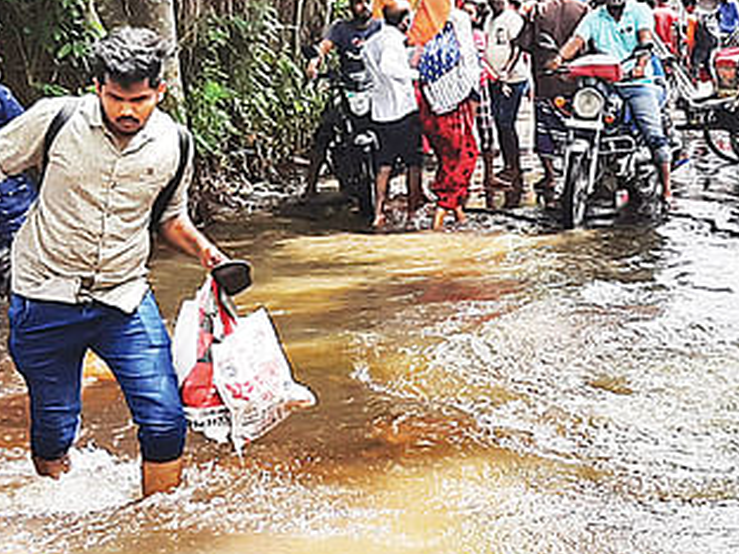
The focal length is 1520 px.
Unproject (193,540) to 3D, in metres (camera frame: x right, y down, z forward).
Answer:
(-0.58, 0.87, 5.00)

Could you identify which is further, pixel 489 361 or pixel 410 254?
pixel 410 254

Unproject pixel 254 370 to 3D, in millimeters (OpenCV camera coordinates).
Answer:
(-391, 319, 5194)

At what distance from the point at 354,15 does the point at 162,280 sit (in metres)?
2.98

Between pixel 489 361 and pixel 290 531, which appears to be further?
pixel 489 361

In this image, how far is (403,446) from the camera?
6056 millimetres

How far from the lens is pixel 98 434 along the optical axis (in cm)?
638

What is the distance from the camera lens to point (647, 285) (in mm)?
9177

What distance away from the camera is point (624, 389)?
681 cm

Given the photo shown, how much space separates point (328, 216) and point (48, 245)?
7514 millimetres

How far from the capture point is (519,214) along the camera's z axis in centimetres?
1237

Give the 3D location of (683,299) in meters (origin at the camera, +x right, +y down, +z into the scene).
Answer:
(1.80, 0.13, 8.71)

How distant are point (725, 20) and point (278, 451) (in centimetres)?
1815

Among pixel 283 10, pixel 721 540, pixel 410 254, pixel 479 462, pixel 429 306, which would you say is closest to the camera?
pixel 721 540

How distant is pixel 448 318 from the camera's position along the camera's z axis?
8.38 metres

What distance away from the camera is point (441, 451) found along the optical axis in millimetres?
5984

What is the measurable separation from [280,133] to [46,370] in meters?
9.07

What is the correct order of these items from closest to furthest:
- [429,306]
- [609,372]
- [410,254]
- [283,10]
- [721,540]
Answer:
[721,540]
[609,372]
[429,306]
[410,254]
[283,10]

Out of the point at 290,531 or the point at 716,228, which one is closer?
the point at 290,531

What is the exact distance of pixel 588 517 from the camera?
16.9ft

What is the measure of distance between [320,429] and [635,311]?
2737 mm

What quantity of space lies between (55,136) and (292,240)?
21.0 feet

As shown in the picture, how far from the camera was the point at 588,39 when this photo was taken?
1118 cm
